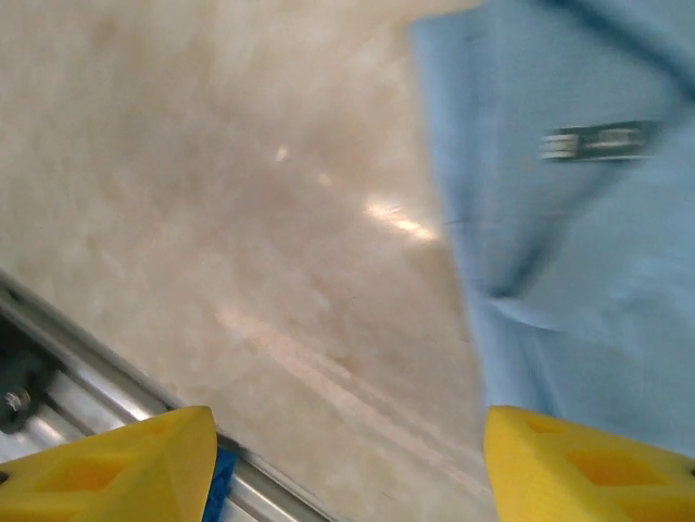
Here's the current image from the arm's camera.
Operator: How far is the surface at column 608, row 334 to the surface at column 394, row 376, in inches? Reply in plain English.
Robot: Around 4.5 inches, point to point.
Operator: How far off is the surface at column 462, row 74 from whoever took this picture, in inches? Reply in plain English.
Robot: 8.6 inches.
Operator: Estimate the distance between the camera and the surface at column 626, row 417. Measure in inches. Reply in plain English.
Robot: The depth is 7.5 inches.
Operator: Camera-to-surface at column 408, row 77 range, in inches? Reply in plain English.
Robot: 9.6 inches or so.
Operator: is the surface at column 394, row 376 nearer to camera compared to the surface at column 608, row 334
Robot: nope
Operator: Tell me the distance from the viewpoint to the surface at column 119, row 34. Measure in inches. Reply in plain English.
Robot: Depth: 11.4 inches.
Operator: If I'm looking through this camera, how far away is the surface at column 260, row 200, in inches? Reply in plain English.
Robot: 10.6 inches, roughly.
